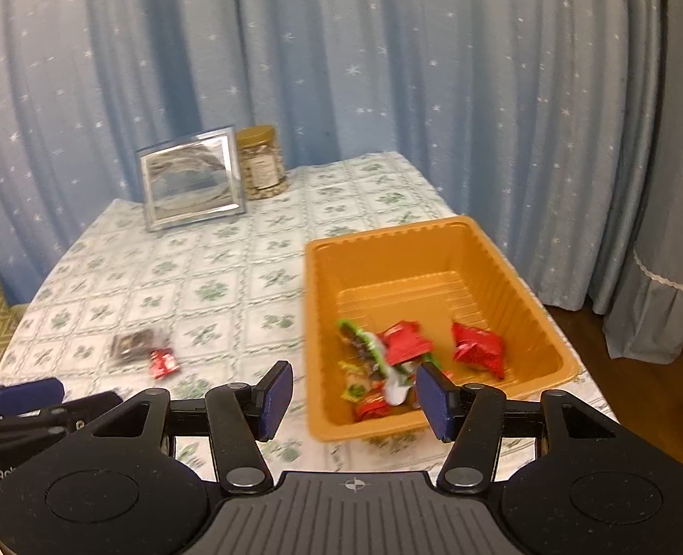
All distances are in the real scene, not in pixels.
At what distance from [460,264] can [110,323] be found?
0.507 m

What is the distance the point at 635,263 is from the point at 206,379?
1335 millimetres

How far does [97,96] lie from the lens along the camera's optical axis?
2.316 ft

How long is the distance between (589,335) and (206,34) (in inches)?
63.27

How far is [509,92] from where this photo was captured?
0.792m

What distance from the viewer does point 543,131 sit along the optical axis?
3.157ft

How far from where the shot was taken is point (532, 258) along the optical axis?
4.230ft

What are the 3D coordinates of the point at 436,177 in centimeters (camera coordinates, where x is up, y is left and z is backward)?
(28.9, -27.3, -102.6)

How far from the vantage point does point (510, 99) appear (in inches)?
31.55

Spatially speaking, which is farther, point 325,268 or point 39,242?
point 39,242

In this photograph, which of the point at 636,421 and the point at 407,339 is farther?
the point at 636,421

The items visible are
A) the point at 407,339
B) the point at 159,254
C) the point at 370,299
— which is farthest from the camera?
the point at 159,254

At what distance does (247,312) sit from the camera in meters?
0.463

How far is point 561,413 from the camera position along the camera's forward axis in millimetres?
71

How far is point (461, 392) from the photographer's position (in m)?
0.095

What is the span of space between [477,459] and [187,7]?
2.964 ft

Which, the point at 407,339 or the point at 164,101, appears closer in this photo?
the point at 407,339

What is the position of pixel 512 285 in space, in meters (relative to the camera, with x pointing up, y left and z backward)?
(-0.007, -0.166, -0.336)

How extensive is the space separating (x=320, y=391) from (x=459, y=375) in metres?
0.143

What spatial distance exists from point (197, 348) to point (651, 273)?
4.275 feet

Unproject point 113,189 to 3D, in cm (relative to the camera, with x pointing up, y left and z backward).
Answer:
(23.9, 61.7, -85.4)

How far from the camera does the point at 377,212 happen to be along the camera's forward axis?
24.36 inches

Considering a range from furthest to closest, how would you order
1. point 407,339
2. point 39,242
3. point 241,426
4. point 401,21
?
point 39,242
point 401,21
point 407,339
point 241,426
